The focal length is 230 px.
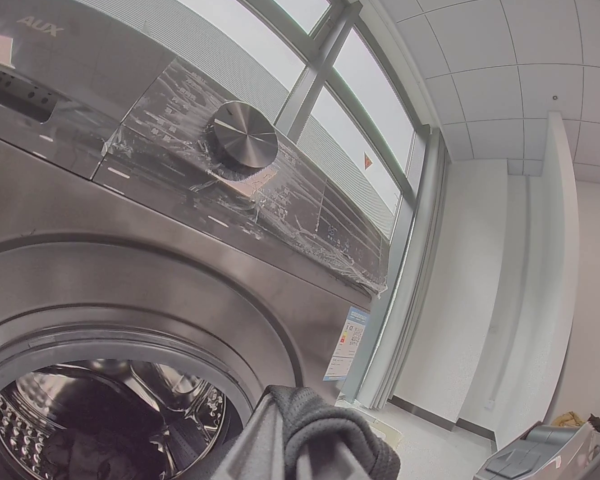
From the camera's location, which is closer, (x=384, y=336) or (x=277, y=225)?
(x=277, y=225)

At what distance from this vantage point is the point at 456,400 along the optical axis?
1596 millimetres

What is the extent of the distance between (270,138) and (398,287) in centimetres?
204.5

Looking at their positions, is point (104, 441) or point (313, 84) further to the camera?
point (313, 84)

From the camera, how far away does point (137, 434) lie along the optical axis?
0.309 m

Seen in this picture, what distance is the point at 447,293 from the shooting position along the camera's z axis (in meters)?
2.061

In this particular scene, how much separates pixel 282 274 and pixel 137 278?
0.125 meters

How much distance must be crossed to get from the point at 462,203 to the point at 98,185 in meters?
2.956

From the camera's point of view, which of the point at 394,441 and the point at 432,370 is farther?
the point at 432,370

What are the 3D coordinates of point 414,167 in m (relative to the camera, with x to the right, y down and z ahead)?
(1.170, -0.760, 2.278)

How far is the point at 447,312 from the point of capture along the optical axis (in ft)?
6.531

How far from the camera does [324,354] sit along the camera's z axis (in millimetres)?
278

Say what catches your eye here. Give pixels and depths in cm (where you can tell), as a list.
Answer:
- cloth (342, 429)
- drum (94, 431): 23.7 cm

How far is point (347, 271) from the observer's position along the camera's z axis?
0.282m

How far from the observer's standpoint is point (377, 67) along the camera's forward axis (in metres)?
1.735

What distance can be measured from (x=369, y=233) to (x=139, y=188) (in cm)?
27.6

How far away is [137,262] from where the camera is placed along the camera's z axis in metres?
0.143

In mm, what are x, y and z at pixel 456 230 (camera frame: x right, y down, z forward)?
(1659, -132, 2255)
